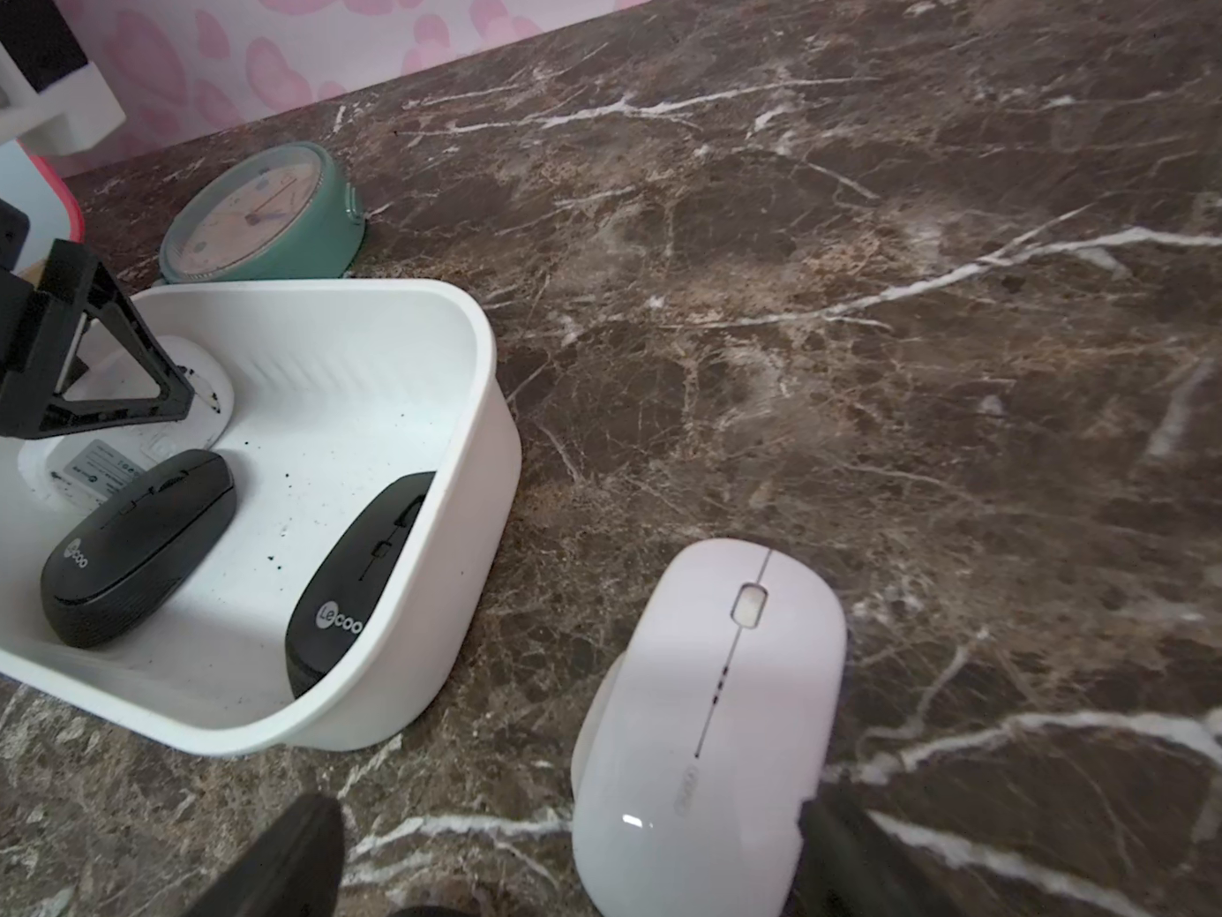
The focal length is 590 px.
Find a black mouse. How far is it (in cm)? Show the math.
Pixel: (140, 542)
Edge pixels: (102, 503), (176, 588)
Apparent size = √((176 − 102)² + (588 − 503)²) = 113 px
Real size ≈ 5.1 cm
Distance from the camera = focal length × real size / apparent size = 590 × 5.1 / 113 = 26.6 cm
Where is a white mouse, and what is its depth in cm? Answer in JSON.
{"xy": [700, 752], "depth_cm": 15.3}
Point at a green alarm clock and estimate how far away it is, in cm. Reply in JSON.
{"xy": [276, 222], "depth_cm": 35.9}
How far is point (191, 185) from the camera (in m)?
0.517
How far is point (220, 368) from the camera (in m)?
0.314
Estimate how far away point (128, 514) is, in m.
0.270
